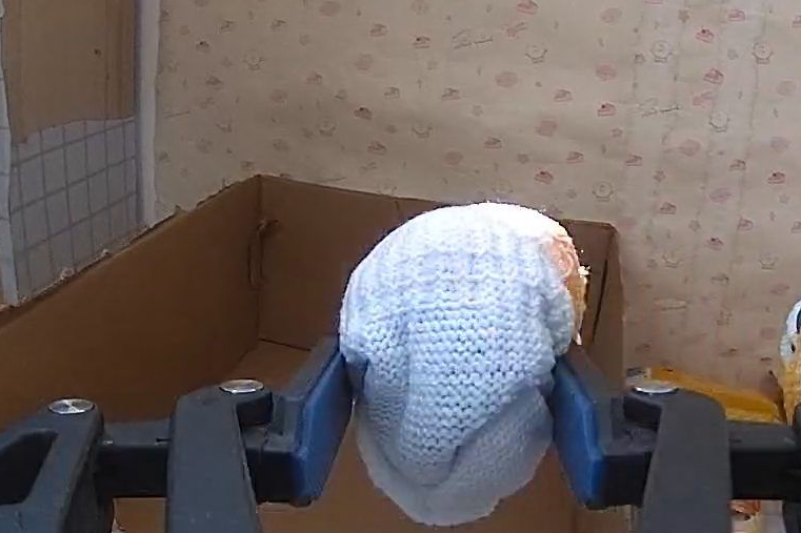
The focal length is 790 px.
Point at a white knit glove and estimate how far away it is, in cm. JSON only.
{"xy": [460, 309], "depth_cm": 12.7}
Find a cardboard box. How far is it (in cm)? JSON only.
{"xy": [226, 290], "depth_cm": 44.7}
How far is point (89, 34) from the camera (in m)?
0.42
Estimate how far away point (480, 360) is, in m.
0.12
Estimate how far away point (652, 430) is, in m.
0.10
